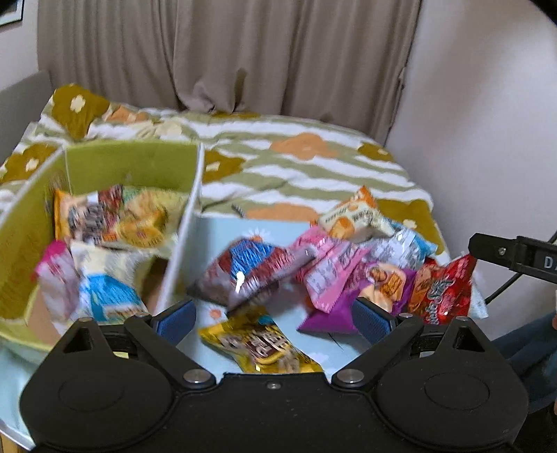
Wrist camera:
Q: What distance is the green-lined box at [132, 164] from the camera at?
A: 35.0 cm.
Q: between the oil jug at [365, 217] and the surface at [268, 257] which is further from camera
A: No oil jug in view, so I can't say.
